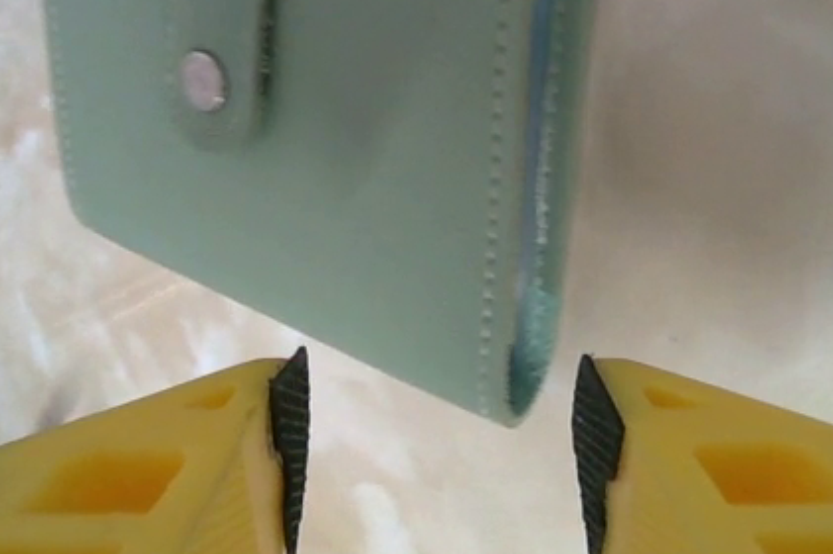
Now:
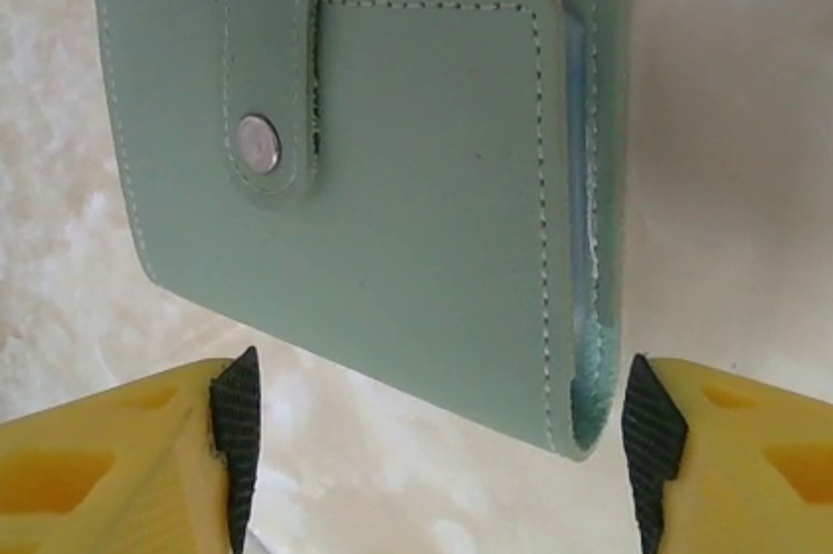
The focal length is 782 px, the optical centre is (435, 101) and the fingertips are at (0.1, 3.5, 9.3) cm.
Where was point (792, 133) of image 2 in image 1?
[752, 111]
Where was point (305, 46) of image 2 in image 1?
out of view
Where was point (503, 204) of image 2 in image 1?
[455, 159]
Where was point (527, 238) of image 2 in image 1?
[476, 196]
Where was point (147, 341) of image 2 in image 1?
[74, 288]
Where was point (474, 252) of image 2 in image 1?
[417, 213]
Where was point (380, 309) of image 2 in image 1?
[315, 264]
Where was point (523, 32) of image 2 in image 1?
out of view
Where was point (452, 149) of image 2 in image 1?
[402, 103]
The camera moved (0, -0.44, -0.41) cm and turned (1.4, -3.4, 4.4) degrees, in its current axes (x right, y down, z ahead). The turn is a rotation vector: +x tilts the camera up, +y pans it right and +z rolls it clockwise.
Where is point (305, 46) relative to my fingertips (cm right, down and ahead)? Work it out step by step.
Match in image 1: out of view, so can't triangulate
Depth by eye ~ 11.1 cm
Right of the camera = (x - centre x) * depth / focal length = (305 - 435) * 11.1 / 782 = -1.8 cm
Down from the camera = (y - centre y) * depth / focal length = (46 - 101) * 11.1 / 782 = -0.8 cm
Offset = (right, down, depth) - fingertips = (-1.8, -0.8, 11.1) - (0.1, 3.5, 9.3) = (-1.9, -4.3, 1.8) cm
Between the fingers? no
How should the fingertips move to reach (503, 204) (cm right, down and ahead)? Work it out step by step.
Match in image 1: (455, 159)
Lens distortion: small
Corrected for the turn = (455, 159) rotated by (-1.4, 3.4, -4.4) degrees = (507, 175)
Shift in y = 175 - 204 = -29 px
Pixels from centre = 175 - 101 = 74 px
Depth = (focal length * move down - pixels from centre * move ahead) / shift = (782 * (-0.44) - 74 * (-0.41)) / (-29) = (-344.08 - (-30.34)) / (-29) = -313.74 / (-29) = 10.8 cm
Right of the camera = (x - centre x) * depth / focal length = (503 - 435) * 10.8 / 782 = 0.9 cm
Down from the camera = (y - centre y) * depth / focal length = (204 - 101) * 10.8 / 782 = 1.4 cm
Offset = (right, down, depth) - fingertips = (0.9, 1.4, 10.8) - (0.1, 3.5, 9.3) = (0.8, -2.1, 1.5) cm
Between the fingers? no
